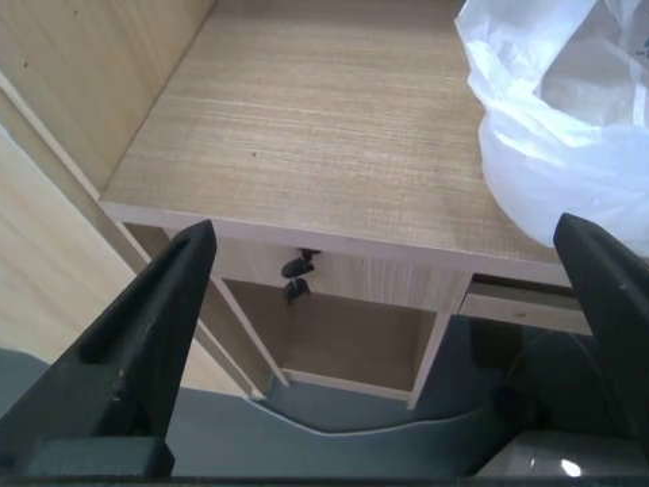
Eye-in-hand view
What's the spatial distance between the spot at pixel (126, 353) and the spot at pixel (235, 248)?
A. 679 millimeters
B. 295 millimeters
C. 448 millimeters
B

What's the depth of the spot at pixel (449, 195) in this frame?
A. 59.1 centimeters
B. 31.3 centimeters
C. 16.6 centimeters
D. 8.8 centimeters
B

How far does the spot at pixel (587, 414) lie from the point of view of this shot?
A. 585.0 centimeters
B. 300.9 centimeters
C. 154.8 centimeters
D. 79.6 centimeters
D

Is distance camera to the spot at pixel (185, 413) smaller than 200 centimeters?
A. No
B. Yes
B

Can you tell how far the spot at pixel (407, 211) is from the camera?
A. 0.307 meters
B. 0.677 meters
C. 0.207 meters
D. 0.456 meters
A

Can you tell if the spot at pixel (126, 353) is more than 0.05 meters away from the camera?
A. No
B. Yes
B

